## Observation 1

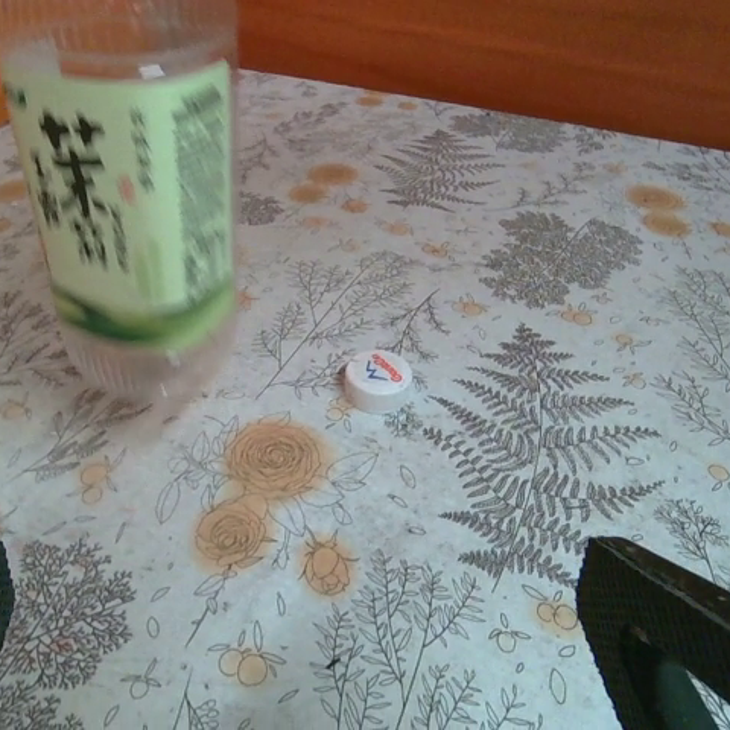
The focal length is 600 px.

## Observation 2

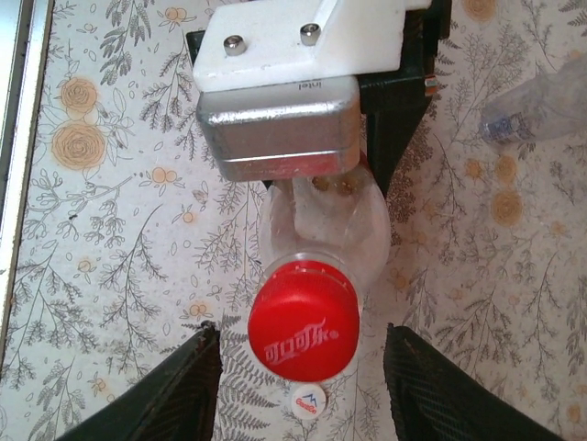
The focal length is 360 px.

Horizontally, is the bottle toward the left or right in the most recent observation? Right
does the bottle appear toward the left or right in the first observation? Left
